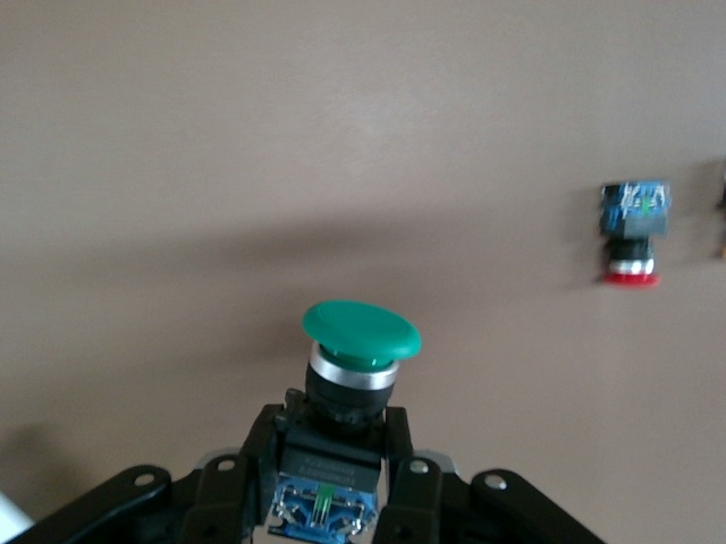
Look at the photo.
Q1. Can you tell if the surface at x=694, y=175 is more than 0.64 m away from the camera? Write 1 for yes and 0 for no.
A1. 0

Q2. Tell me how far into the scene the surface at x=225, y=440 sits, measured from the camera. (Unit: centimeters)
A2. About 36.2 cm.

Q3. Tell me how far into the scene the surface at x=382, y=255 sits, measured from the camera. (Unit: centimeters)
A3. About 33.7 cm.

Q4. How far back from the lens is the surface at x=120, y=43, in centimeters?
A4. About 29.5 cm.

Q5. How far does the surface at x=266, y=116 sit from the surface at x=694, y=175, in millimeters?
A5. About 329 mm.

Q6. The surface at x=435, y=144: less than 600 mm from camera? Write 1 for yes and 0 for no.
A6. 1

